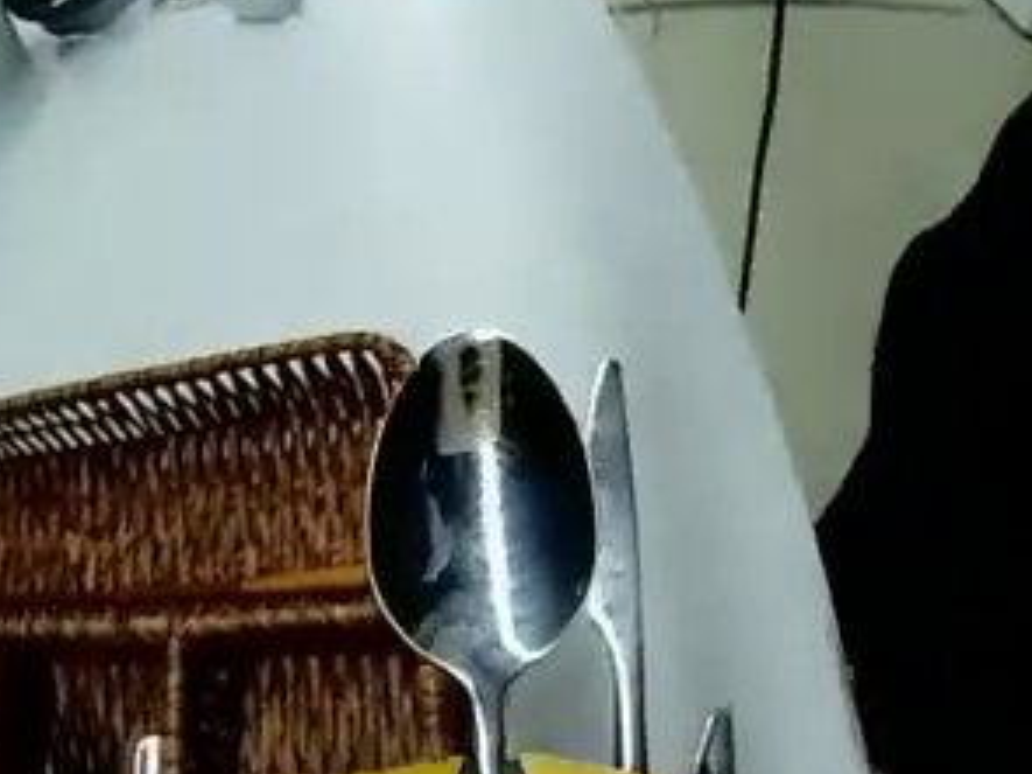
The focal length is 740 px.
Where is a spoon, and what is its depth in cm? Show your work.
Location: (481, 488)
Opposite edges: (372, 583), (585, 583)
Size in the image = 585 - 372 = 213 px
Real size ≈ 3.7 cm
Distance = focal length * real size / size in the image = 740 * 3.7 / 213 = 12.9 cm
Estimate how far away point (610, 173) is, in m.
0.345
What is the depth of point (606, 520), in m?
0.264
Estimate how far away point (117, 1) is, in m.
0.491
